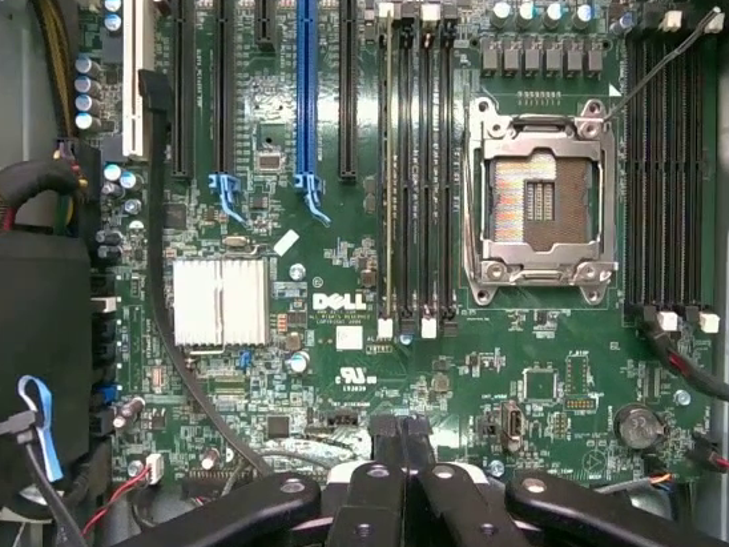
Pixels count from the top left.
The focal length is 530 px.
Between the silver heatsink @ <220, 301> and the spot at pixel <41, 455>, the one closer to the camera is the spot at pixel <41, 455>.
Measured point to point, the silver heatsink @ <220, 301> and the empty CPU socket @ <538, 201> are 16.5 centimeters apart.
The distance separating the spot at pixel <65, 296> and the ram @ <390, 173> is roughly 15.6 centimeters.
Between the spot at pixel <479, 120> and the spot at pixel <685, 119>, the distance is 10.6 centimeters.
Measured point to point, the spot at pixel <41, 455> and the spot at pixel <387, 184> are 17.9 centimeters apart.
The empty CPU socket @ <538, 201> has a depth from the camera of 26.0 centimeters.
